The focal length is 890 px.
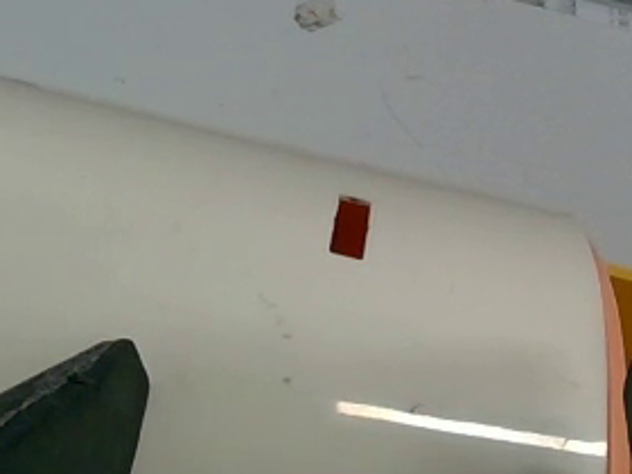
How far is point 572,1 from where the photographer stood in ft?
1.94

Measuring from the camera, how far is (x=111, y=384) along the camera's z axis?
0.14m

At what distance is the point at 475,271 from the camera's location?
18.1 cm

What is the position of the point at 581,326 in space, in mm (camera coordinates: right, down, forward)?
(54, 18, 175)

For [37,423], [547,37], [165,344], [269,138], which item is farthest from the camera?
[547,37]

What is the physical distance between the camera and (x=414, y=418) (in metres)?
0.16

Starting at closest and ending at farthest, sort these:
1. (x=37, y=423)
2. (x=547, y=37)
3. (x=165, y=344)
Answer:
(x=37, y=423)
(x=165, y=344)
(x=547, y=37)

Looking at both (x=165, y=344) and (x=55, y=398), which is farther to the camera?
(x=165, y=344)

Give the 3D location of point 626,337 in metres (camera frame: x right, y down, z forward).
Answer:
(0.110, 0.035, 0.303)

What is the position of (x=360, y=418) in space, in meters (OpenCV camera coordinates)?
(0.008, 0.032, 0.157)

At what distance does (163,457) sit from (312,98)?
37.0 cm

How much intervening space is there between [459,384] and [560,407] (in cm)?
2.0

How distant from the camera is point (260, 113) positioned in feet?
1.61

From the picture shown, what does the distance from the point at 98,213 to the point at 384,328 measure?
5.9 centimetres

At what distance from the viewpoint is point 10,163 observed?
179 mm

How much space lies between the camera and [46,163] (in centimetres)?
18.1

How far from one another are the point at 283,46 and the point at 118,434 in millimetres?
400

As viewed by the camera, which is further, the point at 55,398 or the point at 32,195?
the point at 32,195

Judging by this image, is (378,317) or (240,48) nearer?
(378,317)

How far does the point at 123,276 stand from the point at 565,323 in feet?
0.28

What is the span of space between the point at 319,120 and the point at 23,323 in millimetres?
351

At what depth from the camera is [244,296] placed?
16.8 cm

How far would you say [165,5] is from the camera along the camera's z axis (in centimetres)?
51.6
